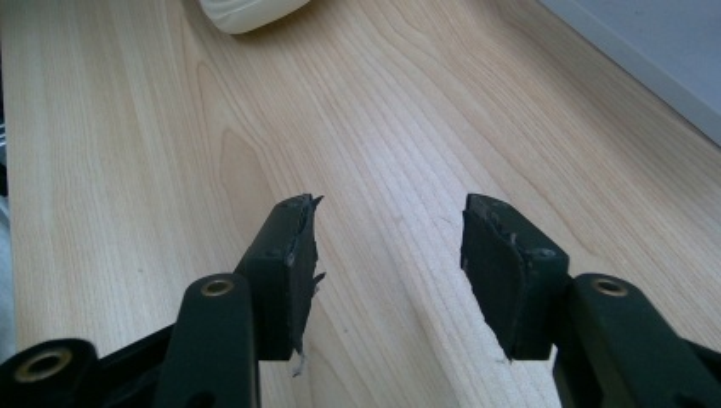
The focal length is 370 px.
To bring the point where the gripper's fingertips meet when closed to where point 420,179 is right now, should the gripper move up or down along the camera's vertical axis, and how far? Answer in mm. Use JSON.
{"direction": "up", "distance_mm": 21}

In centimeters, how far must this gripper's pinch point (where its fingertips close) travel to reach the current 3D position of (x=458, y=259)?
6.7

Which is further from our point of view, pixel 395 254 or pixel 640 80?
pixel 640 80

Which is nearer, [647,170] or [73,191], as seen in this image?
[647,170]

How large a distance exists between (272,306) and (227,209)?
0.127 meters

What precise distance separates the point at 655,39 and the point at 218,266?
0.249 metres

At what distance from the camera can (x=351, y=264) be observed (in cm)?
17.1

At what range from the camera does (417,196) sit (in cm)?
18.0

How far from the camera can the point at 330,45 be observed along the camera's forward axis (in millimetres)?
227

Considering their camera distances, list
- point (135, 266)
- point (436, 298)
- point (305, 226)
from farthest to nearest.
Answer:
point (135, 266) > point (436, 298) > point (305, 226)

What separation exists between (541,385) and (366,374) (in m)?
0.069

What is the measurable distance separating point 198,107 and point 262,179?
68 millimetres

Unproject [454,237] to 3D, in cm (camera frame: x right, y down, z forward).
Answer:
(4.4, 1.5, 17.0)

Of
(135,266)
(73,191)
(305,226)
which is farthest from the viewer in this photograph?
(73,191)

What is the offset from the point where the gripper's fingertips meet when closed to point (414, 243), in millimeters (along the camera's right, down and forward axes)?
(17, 10, 59)

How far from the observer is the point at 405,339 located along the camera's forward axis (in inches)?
6.11

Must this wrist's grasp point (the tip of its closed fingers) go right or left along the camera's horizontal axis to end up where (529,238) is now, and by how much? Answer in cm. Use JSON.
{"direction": "right", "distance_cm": 2.7}

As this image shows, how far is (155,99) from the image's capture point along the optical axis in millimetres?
225

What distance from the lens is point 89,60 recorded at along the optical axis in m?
0.246

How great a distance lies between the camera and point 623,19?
0.199 metres

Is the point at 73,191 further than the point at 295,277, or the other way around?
the point at 73,191

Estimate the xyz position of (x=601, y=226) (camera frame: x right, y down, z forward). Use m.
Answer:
(0.109, 0.010, 0.165)

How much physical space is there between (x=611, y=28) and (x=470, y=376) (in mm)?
192

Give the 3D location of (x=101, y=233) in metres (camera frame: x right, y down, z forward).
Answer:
(-0.135, 0.015, 0.192)

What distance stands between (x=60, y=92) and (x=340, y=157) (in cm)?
19.5

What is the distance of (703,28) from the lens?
0.191m

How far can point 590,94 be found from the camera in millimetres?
193
